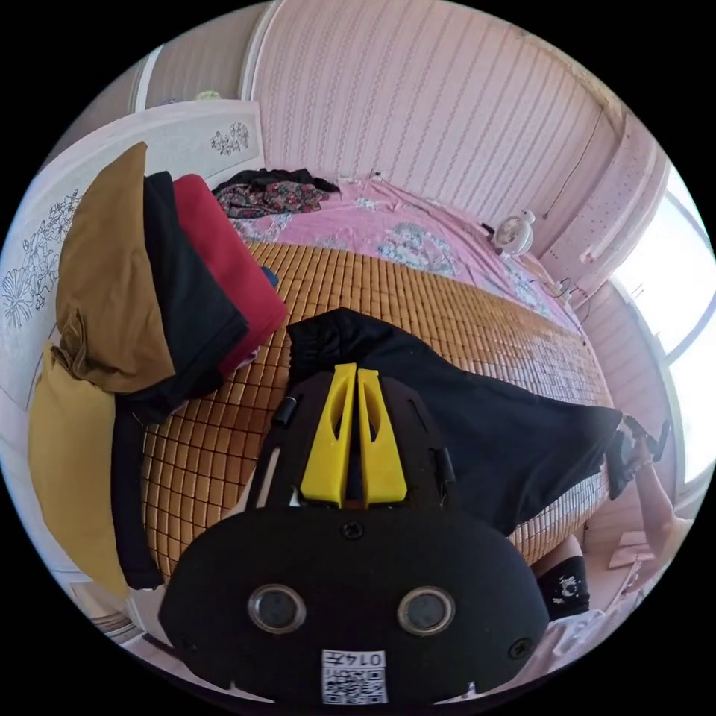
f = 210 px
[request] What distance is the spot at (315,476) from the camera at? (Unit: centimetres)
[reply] About 6.4 centimetres
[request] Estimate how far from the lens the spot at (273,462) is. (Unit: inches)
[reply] About 2.6 inches
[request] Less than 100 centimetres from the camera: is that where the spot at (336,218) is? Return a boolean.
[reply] True
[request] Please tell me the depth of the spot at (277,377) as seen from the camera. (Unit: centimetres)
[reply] About 34.3 centimetres
